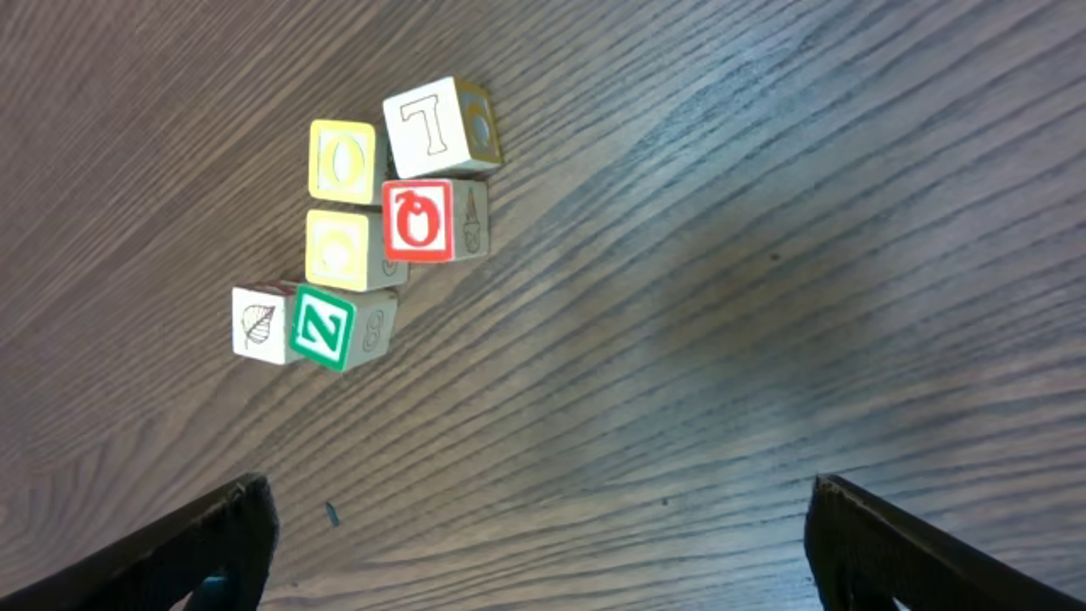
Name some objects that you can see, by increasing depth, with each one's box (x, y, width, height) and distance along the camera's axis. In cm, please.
1. wooden alphabet block: [383, 76, 119, 102]; 19.1 cm
2. wooden alphabet block: [383, 178, 106, 85]; 19.8 cm
3. wooden alphabet block: [309, 121, 85, 84]; 20.7 cm
4. wooden alphabet block: [305, 210, 104, 82]; 21.4 cm
5. wooden alphabet block: [290, 285, 107, 87]; 22.1 cm
6. wooden alphabet block: [232, 280, 68, 85]; 23.4 cm

